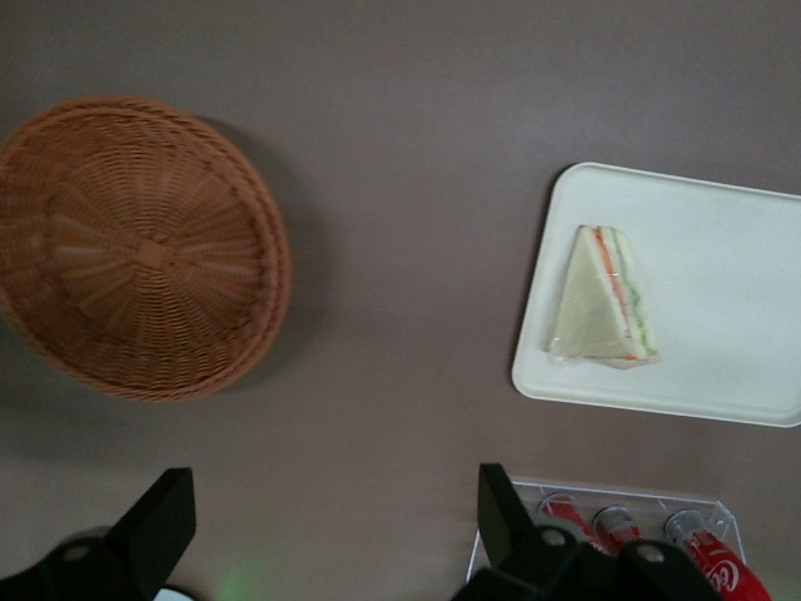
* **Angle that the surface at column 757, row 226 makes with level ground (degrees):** 0
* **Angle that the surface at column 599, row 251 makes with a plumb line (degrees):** 87
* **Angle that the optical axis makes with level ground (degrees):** 75
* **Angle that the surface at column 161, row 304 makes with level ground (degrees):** 5
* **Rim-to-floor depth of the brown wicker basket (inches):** 1.9
